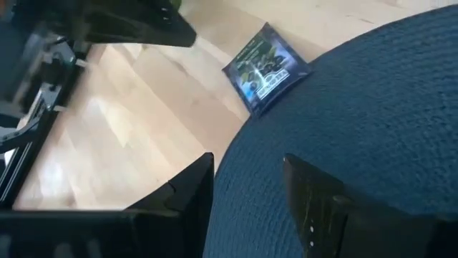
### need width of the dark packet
approx. 2.5 inches

